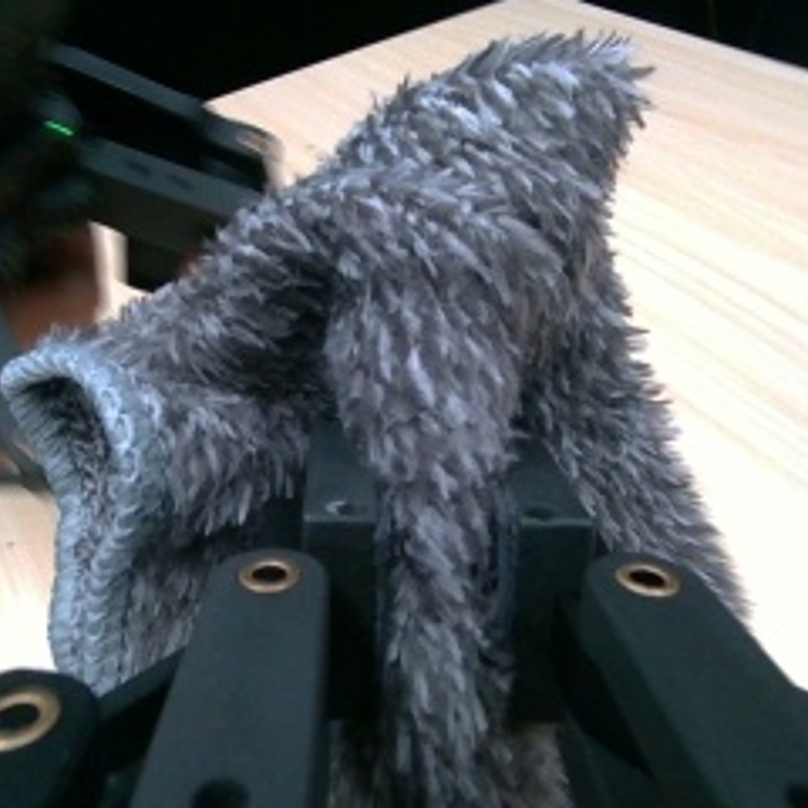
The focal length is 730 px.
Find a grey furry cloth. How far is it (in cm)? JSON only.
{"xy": [398, 301], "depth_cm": 8.1}
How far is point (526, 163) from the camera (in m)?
0.084
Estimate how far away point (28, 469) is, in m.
0.139
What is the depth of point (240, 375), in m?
0.091
